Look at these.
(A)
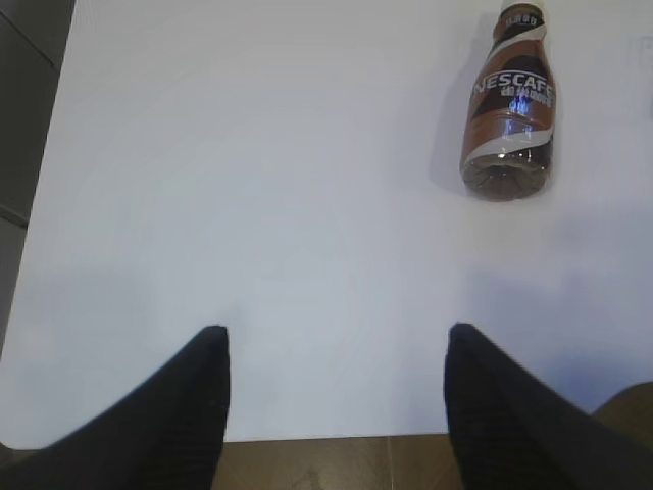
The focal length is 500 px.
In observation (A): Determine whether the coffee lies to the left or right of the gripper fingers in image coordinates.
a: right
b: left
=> a: right
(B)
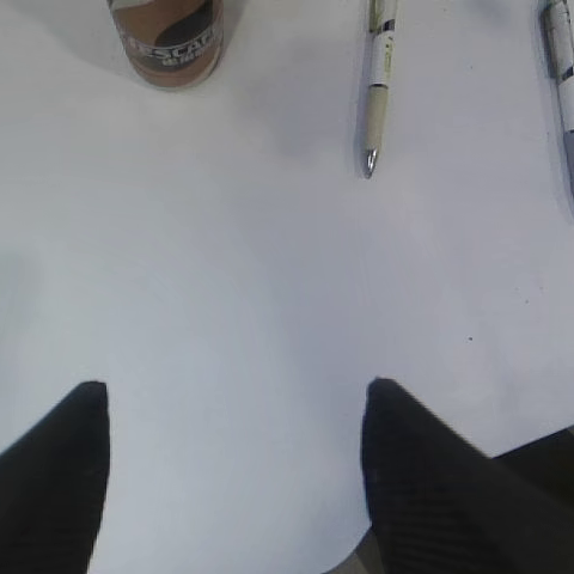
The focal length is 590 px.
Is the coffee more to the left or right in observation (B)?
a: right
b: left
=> b: left
